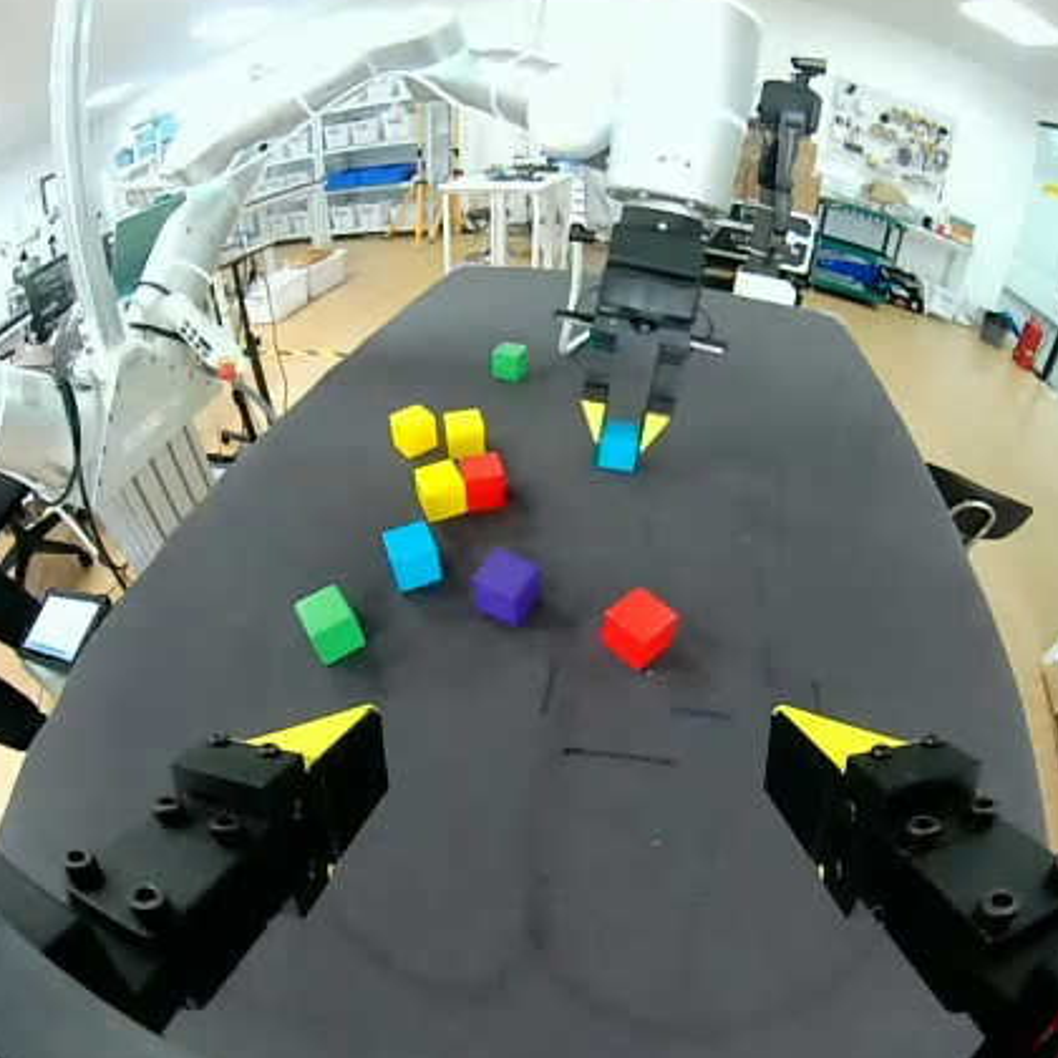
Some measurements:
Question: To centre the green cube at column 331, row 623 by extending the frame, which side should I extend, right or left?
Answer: Left.

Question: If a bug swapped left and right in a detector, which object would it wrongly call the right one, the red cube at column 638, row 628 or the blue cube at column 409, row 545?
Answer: The blue cube.

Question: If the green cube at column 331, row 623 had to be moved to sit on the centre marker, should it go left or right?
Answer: Right.

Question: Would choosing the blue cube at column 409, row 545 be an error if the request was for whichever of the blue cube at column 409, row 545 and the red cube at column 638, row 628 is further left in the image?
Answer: No.

